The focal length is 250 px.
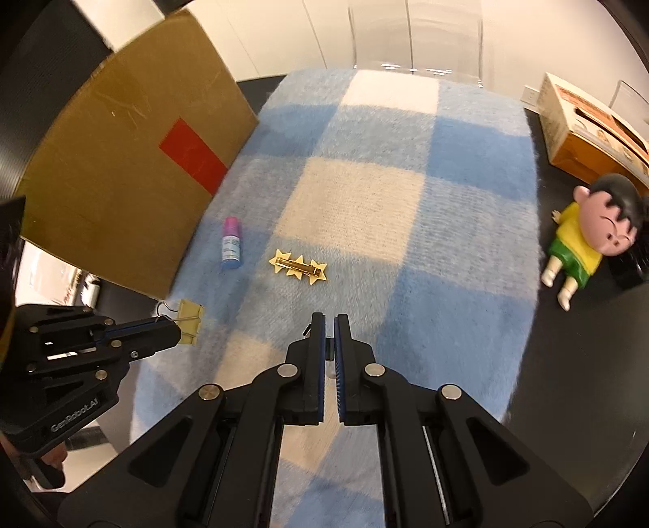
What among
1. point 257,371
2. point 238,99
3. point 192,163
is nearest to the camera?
point 257,371

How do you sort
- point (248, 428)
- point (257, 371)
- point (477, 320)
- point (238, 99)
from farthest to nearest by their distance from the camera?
point (238, 99) > point (257, 371) > point (477, 320) > point (248, 428)

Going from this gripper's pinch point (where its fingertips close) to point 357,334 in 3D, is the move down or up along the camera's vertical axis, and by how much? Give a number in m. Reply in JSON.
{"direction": "down", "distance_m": 0.028}

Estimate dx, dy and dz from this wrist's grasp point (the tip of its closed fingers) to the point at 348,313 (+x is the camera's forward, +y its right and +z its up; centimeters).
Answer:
(7.9, 1.9, -1.2)

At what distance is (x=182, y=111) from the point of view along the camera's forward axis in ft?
0.672

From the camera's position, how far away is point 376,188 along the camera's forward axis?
23.9cm

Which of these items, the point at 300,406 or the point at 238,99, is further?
the point at 238,99

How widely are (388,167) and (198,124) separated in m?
0.221

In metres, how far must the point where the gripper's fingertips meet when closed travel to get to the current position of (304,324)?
0.091

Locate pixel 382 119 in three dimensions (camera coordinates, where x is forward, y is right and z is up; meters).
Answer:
(0.268, 0.070, 0.168)

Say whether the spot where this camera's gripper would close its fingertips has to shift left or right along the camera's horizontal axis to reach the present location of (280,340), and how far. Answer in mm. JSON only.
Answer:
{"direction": "left", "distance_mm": 42}

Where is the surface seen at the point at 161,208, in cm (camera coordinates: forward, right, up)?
(22.5, -17.7, 5.2)

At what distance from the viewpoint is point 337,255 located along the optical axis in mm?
228

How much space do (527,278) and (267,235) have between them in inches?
10.22

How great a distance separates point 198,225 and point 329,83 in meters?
0.284

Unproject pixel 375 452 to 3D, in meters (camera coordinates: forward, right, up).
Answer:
(0.162, 0.042, -0.165)

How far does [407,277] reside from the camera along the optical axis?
20.5 cm

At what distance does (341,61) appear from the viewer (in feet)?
3.035

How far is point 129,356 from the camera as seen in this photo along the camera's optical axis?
0.335 ft

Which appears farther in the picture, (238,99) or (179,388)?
(238,99)

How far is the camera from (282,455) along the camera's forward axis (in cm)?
17.8

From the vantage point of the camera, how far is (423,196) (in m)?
0.223

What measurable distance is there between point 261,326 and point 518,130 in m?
0.379

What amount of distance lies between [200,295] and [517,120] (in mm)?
454

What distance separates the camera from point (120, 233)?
7.23 inches

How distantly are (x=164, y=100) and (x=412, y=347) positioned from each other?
1.086ft
